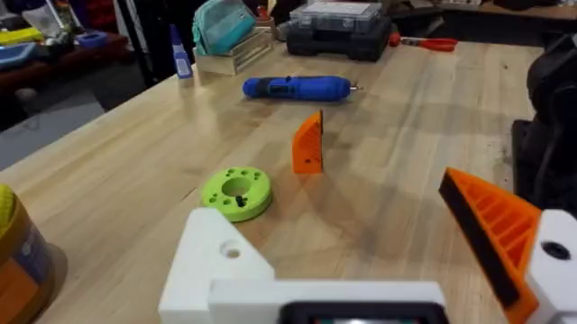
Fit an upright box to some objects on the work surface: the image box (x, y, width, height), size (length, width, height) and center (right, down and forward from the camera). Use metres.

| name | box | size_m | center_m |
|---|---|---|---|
| green round plastic disc | [202, 166, 70, 56] | [0.085, 0.081, 0.029] | [-0.061, 0.040, 0.418] |

